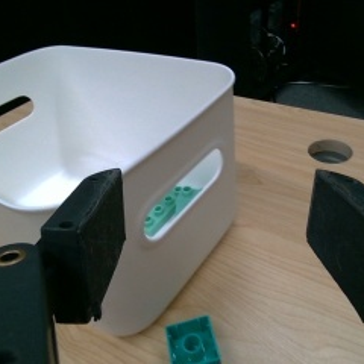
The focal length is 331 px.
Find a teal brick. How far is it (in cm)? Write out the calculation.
Position in the image: (194, 343)
Edges: (169, 346), (214, 339)
Span in the image = sqrt((214 - 169)^2 + (346 - 339)^2) = 46 px
Real span: about 3.1 cm
Depth = focal length * real span / span in the image = 331 * 3.1 / 46 = 22.3 cm
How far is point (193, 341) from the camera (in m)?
0.223
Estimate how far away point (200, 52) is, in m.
1.494
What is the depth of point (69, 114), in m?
0.401
